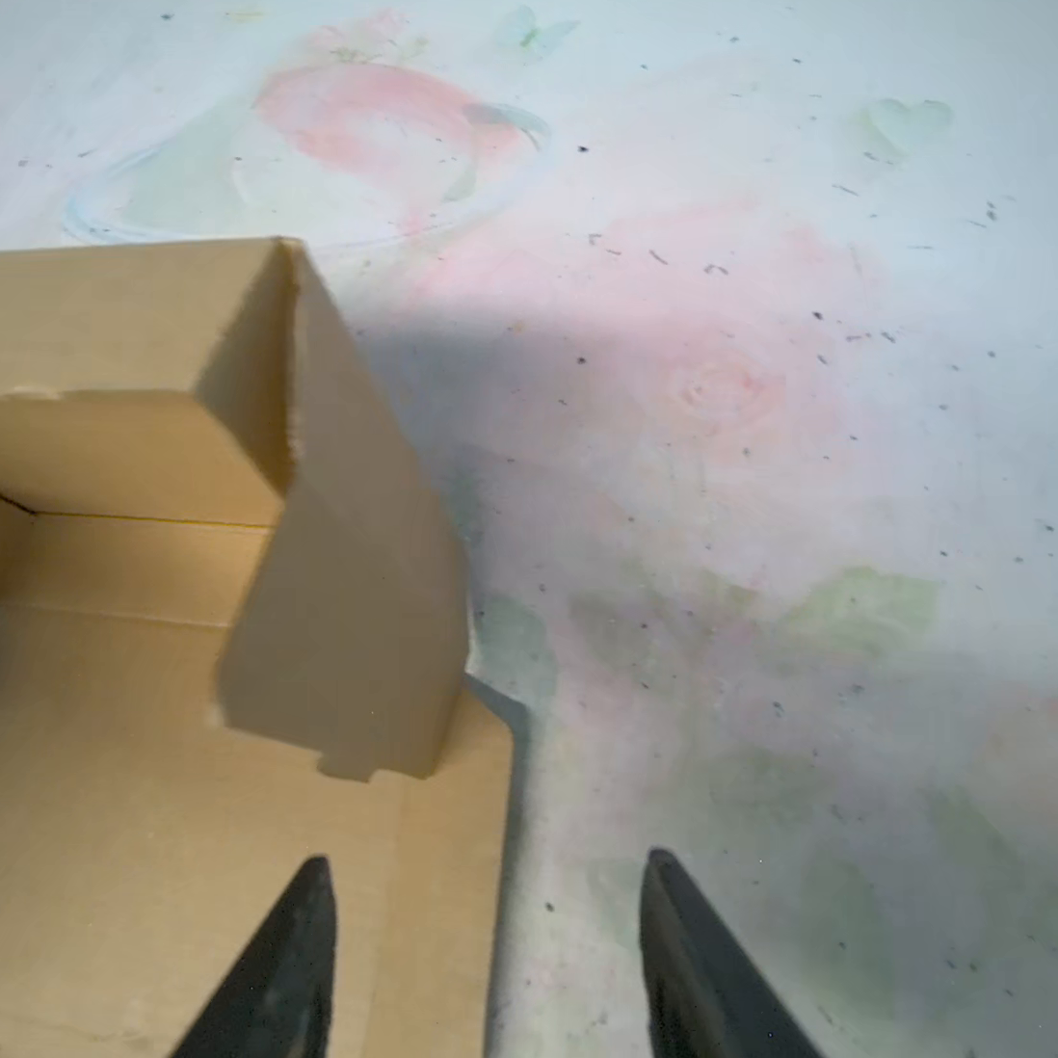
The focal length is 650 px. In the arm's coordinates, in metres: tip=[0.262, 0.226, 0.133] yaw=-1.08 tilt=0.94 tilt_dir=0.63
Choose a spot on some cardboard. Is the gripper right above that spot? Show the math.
Cardboard: pixel (66, 794)
Going straight down, the gripper lands at: (545, 872)
Gap right in the image ≈ -0.172 m
Gap up in the image ≈ 0.024 m
Image right, in the arm's axes = (cos(yaw), sin(yaw)) = (cos(-1.08), sin(-1.08)) = (0.471, -0.882)
Image up, in the arm's axes = (-sin(yaw), cos(yaw)) = (0.882, 0.471)
Move = gap right × image right + gap up × image up = -0.172 × (0.471, -0.882) + 0.024 × (0.882, 0.471) = (-0.060, 0.163) m
New position = tip + move = (0.262, 0.226) + (-0.060, 0.163) = (0.202, 0.389) m
Length of the move = √((-0.060)² + 0.163²) = 0.174 m
Lined up (within 0.02 m)? 0.174 ≥ 0.02, so no
